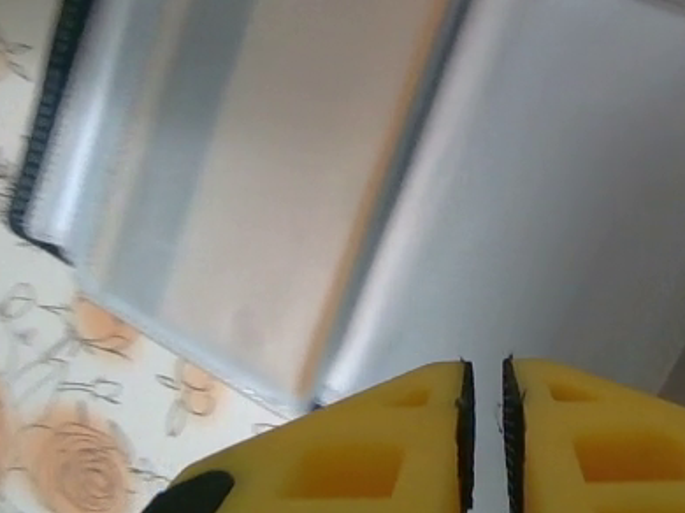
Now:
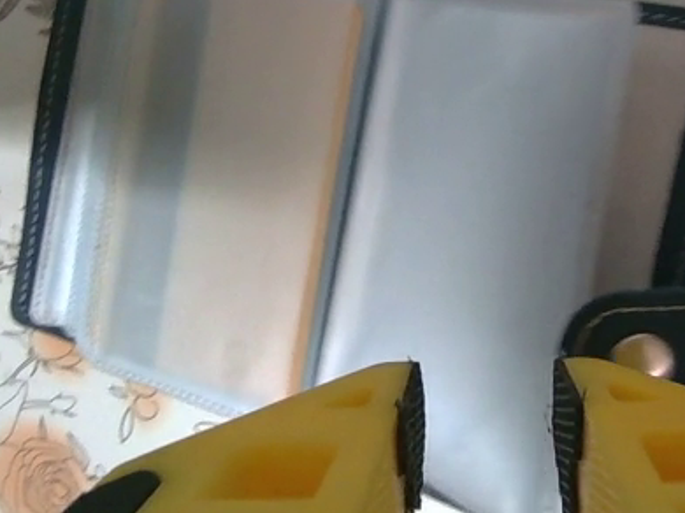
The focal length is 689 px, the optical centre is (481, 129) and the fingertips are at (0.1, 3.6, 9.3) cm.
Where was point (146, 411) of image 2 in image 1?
[199, 406]
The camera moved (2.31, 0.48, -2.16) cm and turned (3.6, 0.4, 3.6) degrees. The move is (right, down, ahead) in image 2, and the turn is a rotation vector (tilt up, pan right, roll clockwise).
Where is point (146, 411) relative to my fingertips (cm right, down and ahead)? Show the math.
In image 1: (199, 406)
Lens distortion: small
Without the rotation = (199, 406) rotated by (-3.6, -0.4, -3.6) degrees = (205, 477)
Disparity in y = 477 - 411 = 66 px
Pixels from centre = 477 - 129 = 348 px
Depth = (focal length * move down - pixels from centre * move ahead) / disparity = (689 * 0.48 - 348 * (-2.16)) / 66 = (330.72 - (-751.68)) / 66 = 1082.4 / 66 = 16.4 cm
Right of the camera: about -8.1 cm
Down from the camera: about 6.8 cm
Offset = (right, down, depth) - fingertips = (-8.1, 6.8, 16.4) - (0.1, 3.6, 9.3) = (-8.2, 3.2, 7.1) cm
Between the fingers? no
